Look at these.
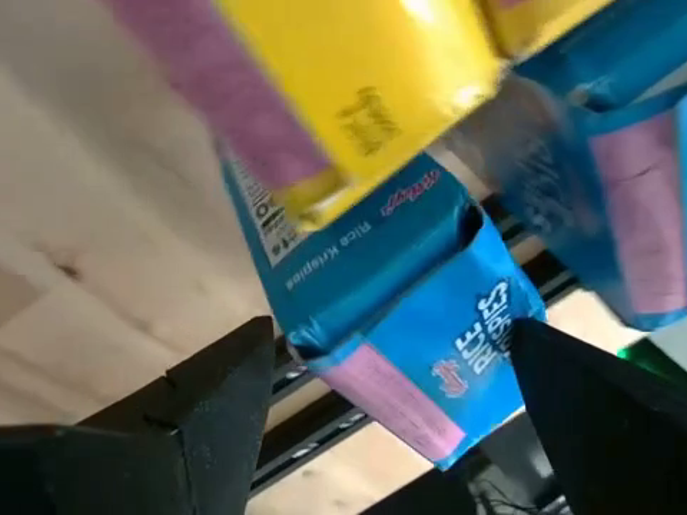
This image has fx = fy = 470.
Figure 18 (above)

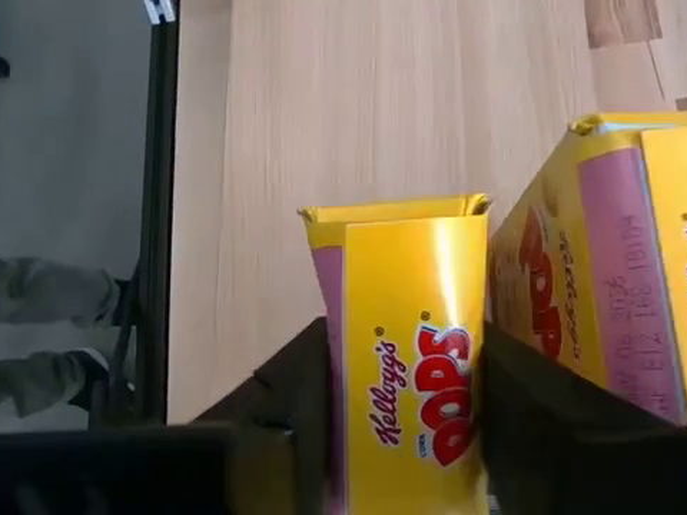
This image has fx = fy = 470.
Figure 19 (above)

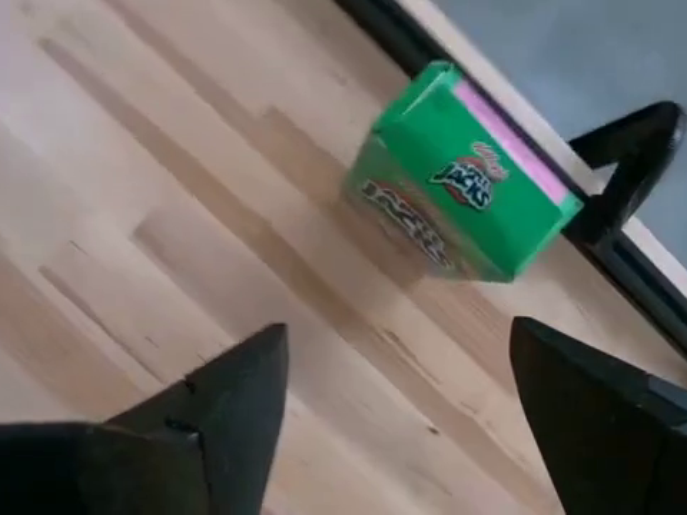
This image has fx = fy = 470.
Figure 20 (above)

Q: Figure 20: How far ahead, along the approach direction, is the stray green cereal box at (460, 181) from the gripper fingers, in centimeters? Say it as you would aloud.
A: Six centimetres
